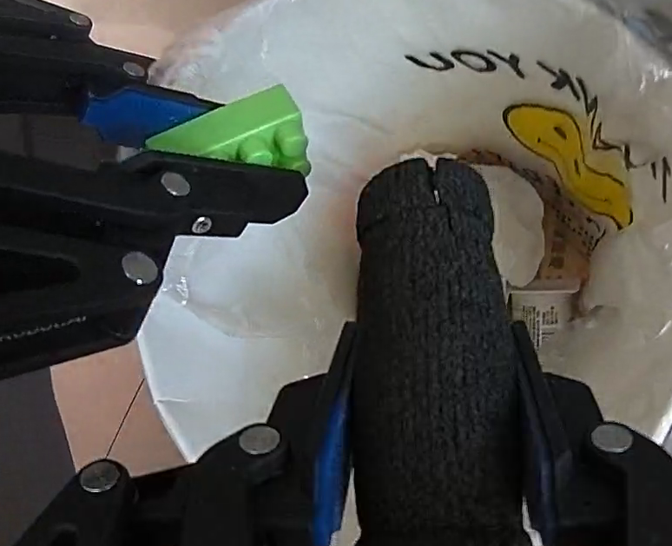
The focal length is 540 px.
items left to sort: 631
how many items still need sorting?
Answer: There are 631 items left to sort.
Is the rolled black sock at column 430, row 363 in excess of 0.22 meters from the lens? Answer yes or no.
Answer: No
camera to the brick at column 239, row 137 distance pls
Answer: 0.136 meters
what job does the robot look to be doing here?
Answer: dropping items into a lined bin
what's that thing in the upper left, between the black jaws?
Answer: a green toy brick
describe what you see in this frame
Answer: Black gripper jaws hold a dark ribbed fabric roll over a white bag-lined bin with some trash in it, while another gripper on the left holds a green toy brick.
